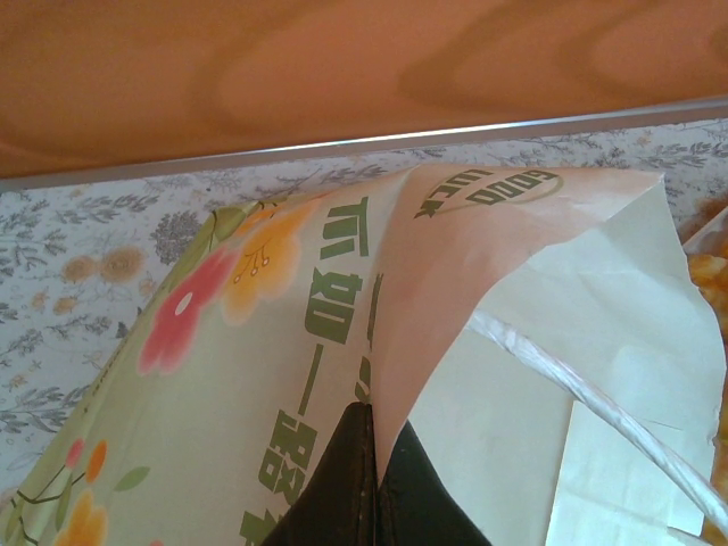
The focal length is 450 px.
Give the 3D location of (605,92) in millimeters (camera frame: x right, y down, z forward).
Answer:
(276, -205, 503)

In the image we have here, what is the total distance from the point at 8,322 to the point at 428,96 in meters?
0.46

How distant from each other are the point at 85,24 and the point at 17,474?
367 millimetres

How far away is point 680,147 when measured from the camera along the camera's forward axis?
1.531 feet

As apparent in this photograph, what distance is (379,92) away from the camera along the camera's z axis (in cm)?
47.3

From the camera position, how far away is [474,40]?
436mm

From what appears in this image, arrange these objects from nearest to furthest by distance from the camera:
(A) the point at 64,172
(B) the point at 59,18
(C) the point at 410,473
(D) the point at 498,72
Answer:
(C) the point at 410,473 < (B) the point at 59,18 < (D) the point at 498,72 < (A) the point at 64,172

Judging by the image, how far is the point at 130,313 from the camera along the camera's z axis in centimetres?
39.0

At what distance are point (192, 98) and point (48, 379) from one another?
29.5 centimetres

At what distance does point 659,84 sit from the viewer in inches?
19.78

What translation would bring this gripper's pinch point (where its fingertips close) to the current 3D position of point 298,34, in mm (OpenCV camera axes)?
(-64, -255, 317)

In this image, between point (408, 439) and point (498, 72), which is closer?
point (408, 439)

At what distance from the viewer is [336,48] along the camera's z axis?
42.8cm

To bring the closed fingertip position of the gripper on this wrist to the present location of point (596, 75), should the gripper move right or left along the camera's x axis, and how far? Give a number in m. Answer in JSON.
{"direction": "right", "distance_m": 0.254}

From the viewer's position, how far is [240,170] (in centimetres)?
47.6

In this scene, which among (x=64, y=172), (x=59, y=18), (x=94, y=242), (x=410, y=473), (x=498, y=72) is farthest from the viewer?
(x=64, y=172)

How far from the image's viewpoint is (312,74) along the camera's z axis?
1.468ft

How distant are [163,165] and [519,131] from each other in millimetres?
401

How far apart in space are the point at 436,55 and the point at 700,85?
0.33 metres

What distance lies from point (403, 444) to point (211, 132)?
0.49m

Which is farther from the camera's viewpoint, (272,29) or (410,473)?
(272,29)

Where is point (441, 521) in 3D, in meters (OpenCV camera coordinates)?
(0.009, 0.030, 0.053)

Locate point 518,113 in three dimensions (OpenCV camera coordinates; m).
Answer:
(0.178, -0.184, 0.512)

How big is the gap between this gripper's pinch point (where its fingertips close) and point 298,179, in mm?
399

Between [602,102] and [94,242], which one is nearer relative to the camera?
[94,242]

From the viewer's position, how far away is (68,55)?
15.72 inches

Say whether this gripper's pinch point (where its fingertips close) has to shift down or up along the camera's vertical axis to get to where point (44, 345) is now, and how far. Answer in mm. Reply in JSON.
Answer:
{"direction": "down", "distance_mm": 30}
